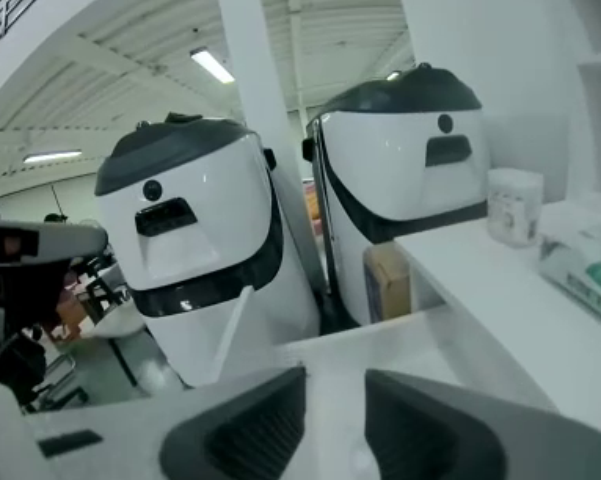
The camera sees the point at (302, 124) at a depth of 458.5 centimetres.
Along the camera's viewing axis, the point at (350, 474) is 20.1 centimetres out.
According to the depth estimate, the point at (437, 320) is 30.7 centimetres from the camera.
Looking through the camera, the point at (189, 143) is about 55.0 centimetres away.
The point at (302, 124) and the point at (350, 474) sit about 509.9 centimetres from each other.
